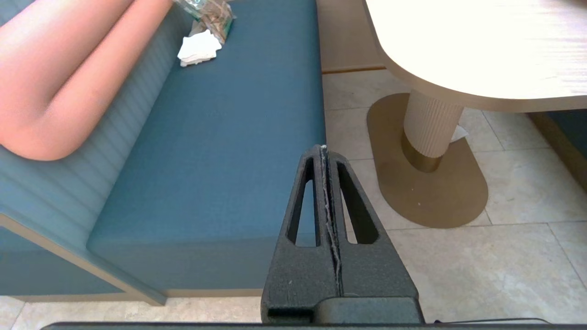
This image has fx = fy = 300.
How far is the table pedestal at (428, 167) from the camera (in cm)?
106.4
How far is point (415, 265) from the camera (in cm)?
96.2
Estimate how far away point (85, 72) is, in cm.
63.4
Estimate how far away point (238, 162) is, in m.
0.716
